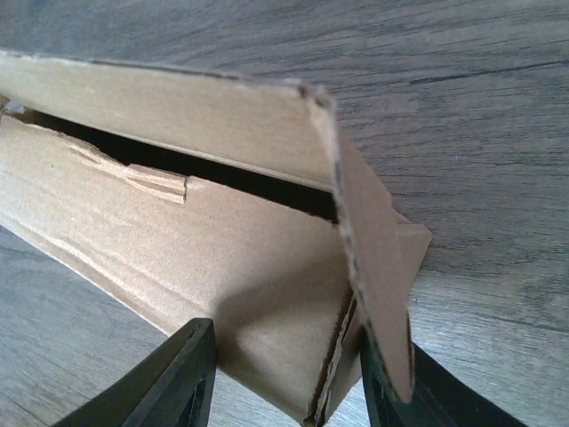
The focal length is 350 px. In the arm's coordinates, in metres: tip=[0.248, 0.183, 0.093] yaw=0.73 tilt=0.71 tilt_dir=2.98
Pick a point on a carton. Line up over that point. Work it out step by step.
Carton: at (200, 193)
Where the gripper would land: (288, 338)
Error right in the image: about -0.024 m
Error up in the image: about 0.041 m
Image right, in the arm's axes = (cos(yaw), sin(yaw)) = (cos(0.73), sin(0.73)) = (0.745, 0.667)
Image up, in the arm's axes = (-sin(yaw), cos(yaw)) = (-0.667, 0.745)
Move = error right * image right + error up * image up = -0.024 * (0.745, 0.667) + 0.041 * (-0.667, 0.745) = (-0.045, 0.015) m
New position = tip + move = (0.248, 0.183) + (-0.045, 0.015) = (0.203, 0.198) m
Length of the move = sqrt((-0.045)^2 + 0.015^2) = 0.047 m
Lined up already (within 0.02 m)? 0.047 >= 0.02, so no
